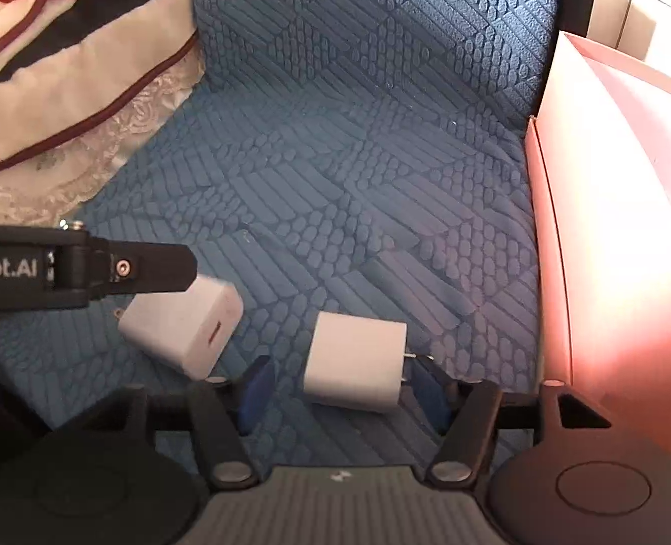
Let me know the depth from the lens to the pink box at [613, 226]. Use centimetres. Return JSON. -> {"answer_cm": 13.0}
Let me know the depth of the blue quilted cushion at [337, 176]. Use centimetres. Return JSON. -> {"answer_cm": 27.3}
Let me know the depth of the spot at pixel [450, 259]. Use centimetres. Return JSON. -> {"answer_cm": 22.8}
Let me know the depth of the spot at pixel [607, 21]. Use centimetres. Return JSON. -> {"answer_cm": 79.1}
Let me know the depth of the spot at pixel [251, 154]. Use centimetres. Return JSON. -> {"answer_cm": 30.0}
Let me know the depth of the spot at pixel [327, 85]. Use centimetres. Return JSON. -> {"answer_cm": 35.6}
